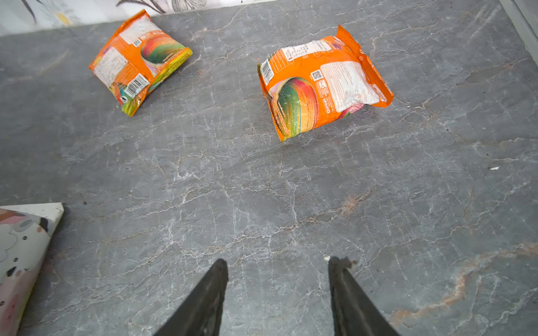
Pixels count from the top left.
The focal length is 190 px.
**Could you tell me the width of the orange snack packet at (320, 78)? A rough figure will do.**
Around 5in.

**Depth reading at the orange snack packet at (320, 78)? A rough figure will do.**
Around 9in.

